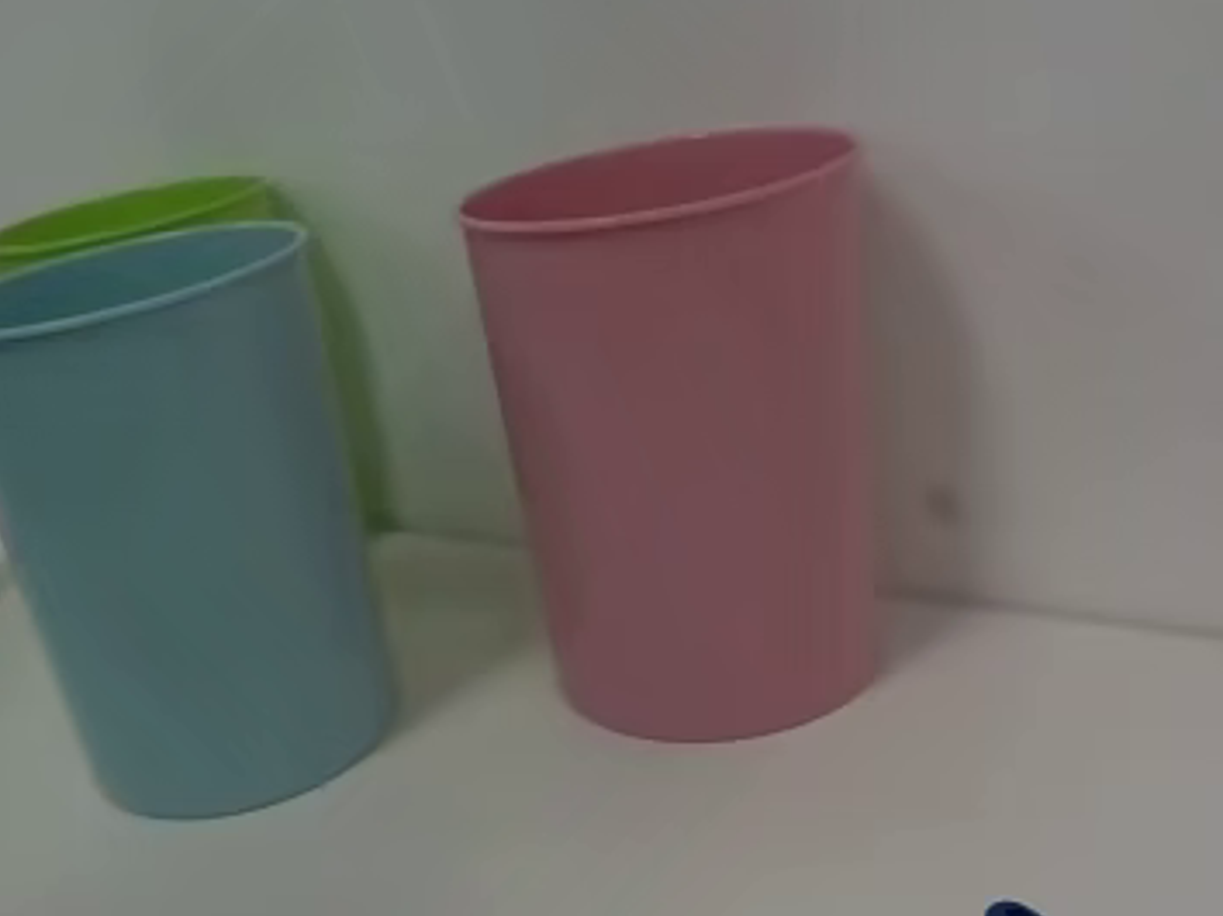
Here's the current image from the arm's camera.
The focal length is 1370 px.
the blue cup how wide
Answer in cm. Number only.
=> 13.9
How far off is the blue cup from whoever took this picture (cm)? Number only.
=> 50.6
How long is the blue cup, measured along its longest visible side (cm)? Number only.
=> 25.7
